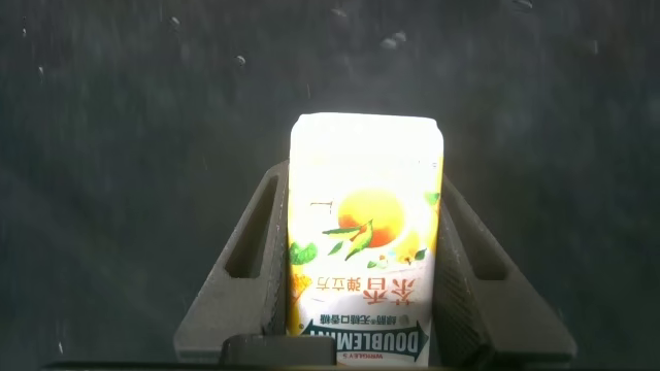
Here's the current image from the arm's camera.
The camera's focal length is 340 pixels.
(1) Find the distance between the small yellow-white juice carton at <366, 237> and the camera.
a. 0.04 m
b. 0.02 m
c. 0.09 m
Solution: c. 0.09 m
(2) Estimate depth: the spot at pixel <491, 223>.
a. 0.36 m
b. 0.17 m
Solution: b. 0.17 m
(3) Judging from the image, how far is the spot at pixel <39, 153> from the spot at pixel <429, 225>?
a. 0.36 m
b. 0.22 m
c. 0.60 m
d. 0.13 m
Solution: b. 0.22 m
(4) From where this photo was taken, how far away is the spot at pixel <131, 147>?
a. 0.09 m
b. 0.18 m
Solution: b. 0.18 m
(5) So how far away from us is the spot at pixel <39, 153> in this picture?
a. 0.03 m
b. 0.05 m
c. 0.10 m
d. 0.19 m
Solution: d. 0.19 m
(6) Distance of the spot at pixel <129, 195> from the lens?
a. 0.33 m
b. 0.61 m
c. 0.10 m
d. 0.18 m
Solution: d. 0.18 m
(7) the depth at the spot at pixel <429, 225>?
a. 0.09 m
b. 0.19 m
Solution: a. 0.09 m
